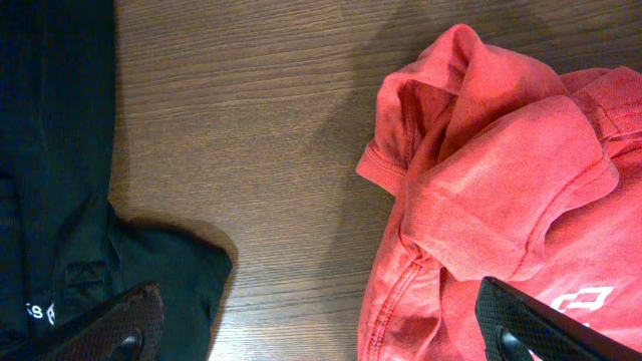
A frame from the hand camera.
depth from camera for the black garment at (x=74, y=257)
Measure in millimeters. 257
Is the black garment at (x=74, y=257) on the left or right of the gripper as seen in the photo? left
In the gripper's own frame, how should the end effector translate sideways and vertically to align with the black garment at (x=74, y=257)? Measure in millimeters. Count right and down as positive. -197, 96
